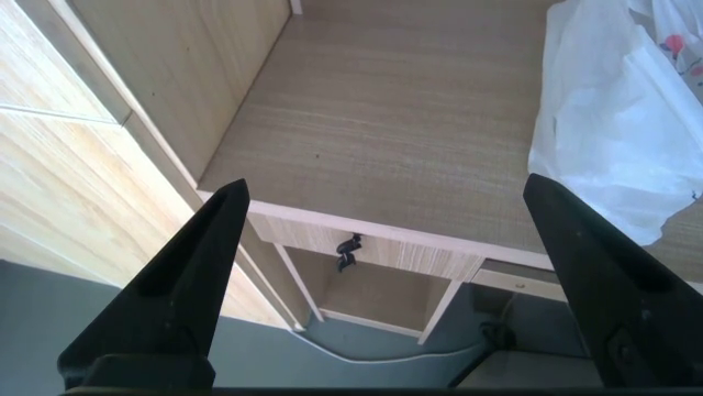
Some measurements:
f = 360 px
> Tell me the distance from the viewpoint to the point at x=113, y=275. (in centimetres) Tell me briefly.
The point at x=113, y=275 has a depth from the camera of 79.7 centimetres.
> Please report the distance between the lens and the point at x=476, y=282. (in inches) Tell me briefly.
Seen from the camera, the point at x=476, y=282 lies at a depth of 18.8 inches.
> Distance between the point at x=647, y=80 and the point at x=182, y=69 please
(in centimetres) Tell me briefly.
The 3D distance between the point at x=647, y=80 and the point at x=182, y=69 comes to 39.0 centimetres.
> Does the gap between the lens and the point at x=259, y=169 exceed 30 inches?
No
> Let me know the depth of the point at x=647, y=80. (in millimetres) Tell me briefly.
From the viewpoint of this photo, the point at x=647, y=80 is 264 millimetres away.
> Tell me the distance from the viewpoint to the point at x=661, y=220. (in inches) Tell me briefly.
The point at x=661, y=220 lies at roughly 11.4 inches from the camera.
